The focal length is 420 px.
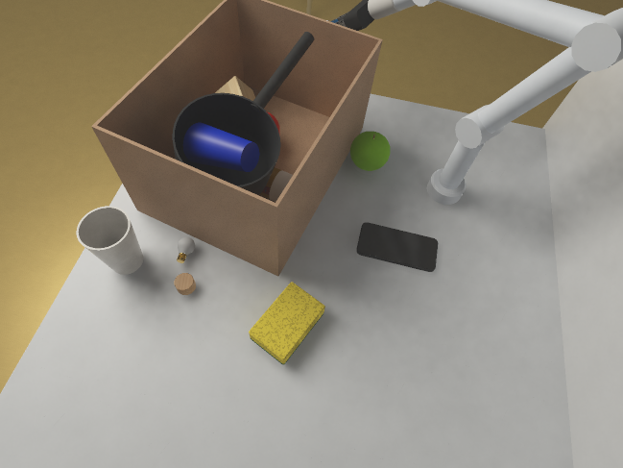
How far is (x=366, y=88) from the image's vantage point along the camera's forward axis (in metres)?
0.778

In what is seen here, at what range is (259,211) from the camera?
576 mm

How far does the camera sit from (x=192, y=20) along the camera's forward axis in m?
2.327

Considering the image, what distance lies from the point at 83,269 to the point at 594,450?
0.831m

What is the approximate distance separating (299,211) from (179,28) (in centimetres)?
207.2

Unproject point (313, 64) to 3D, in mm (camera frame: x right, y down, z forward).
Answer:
(4, -340, 838)

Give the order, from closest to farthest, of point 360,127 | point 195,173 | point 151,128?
1. point 195,173
2. point 151,128
3. point 360,127

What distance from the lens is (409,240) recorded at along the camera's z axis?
778mm

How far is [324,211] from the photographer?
0.809 metres

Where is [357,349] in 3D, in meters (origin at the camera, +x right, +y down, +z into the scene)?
(0.075, 0.187, 0.679)

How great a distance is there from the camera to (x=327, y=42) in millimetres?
783

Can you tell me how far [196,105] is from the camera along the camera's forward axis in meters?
0.679

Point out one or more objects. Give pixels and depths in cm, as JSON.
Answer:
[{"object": "cup", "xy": [107, 233], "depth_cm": 69.6}, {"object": "bulb", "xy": [184, 249], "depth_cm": 72.3}, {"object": "sponge", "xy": [287, 323], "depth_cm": 65.9}]

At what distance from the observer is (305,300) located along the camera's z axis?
2.230ft

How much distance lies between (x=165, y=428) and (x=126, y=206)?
0.406 meters

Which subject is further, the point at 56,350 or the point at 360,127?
the point at 360,127

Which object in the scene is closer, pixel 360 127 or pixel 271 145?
pixel 271 145

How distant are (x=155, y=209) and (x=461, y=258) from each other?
564 millimetres
